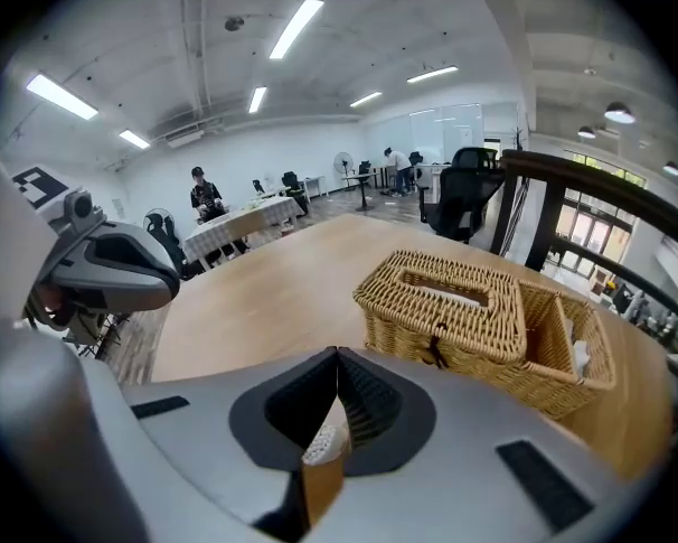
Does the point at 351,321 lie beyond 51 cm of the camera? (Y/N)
N

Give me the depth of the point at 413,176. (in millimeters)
It's 4381 mm away.

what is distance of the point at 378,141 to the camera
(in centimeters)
Roughly 528.1 cm from the viewpoint.

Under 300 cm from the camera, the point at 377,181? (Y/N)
N

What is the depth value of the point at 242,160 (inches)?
I'd estimate 159.9 in.

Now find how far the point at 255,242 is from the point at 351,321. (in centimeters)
approx 337.1 cm

